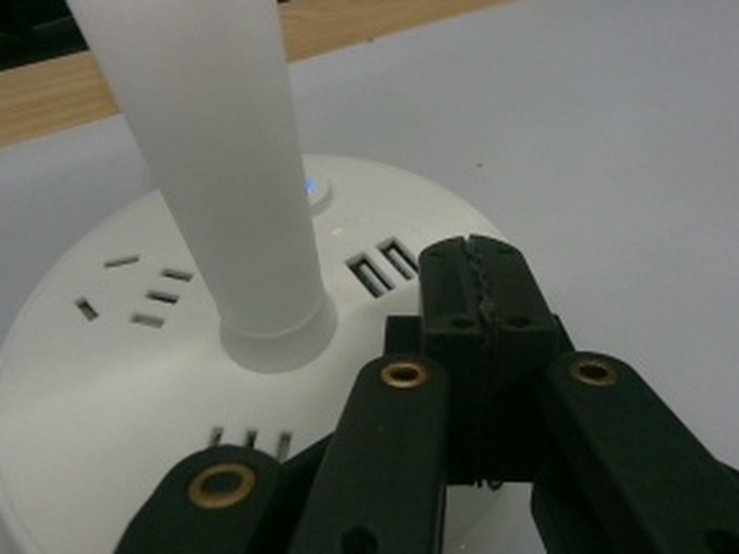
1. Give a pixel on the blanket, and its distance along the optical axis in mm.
No blanket in this image.
2. Do you have the white stem in sight? Return a boolean.
True
